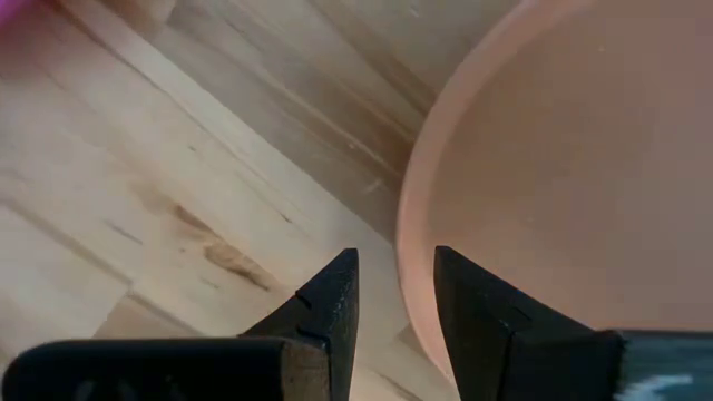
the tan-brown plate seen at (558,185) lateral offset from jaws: Right: 0.062m
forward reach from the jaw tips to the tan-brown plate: 0.031m
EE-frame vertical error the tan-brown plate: Up: 0.015m
